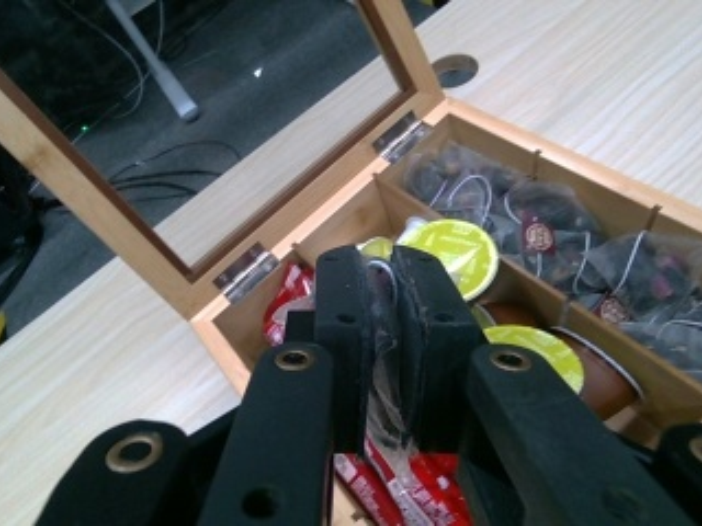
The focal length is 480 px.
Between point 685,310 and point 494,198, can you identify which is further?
point 494,198

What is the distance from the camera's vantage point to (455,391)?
0.08 m

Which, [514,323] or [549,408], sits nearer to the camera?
[549,408]

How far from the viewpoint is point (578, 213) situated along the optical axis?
275 mm

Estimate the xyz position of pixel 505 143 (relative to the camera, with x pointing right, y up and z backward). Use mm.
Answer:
(95, 74, -298)

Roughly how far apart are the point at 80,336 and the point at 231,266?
0.21 metres

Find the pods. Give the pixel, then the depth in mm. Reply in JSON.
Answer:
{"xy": [461, 250], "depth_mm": 250}

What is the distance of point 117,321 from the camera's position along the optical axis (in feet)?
1.33

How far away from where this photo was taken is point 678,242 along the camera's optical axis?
242 mm

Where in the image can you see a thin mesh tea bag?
(385, 362)

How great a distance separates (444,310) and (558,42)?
1.470 feet

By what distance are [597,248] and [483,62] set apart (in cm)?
26.5

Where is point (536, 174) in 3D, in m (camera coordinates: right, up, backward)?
(0.113, 0.055, -0.296)

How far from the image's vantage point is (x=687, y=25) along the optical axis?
0.41 meters

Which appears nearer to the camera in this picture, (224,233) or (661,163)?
(224,233)

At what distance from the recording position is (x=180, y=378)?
14.03 inches

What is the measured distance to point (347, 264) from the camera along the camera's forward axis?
111 mm

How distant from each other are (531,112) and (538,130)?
2.2 cm

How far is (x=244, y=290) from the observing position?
29.3 centimetres
